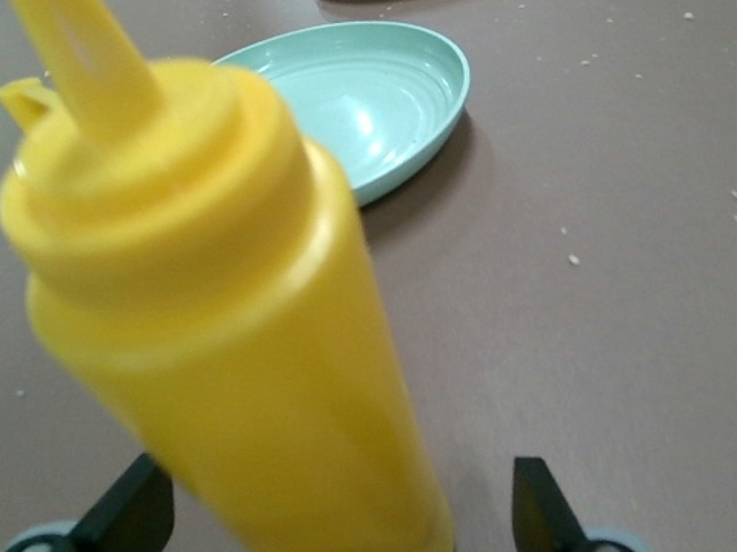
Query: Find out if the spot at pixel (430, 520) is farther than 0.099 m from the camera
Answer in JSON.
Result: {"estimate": true}
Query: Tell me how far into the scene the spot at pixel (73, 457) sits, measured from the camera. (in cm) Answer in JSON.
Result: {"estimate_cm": 23.3}
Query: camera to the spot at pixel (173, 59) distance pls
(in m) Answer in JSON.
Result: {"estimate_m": 0.492}
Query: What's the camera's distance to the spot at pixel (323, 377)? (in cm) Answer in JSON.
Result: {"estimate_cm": 8.4}
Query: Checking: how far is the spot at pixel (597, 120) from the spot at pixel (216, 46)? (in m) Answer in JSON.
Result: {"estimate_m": 0.325}
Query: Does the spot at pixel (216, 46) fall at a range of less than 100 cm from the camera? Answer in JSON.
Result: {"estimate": true}
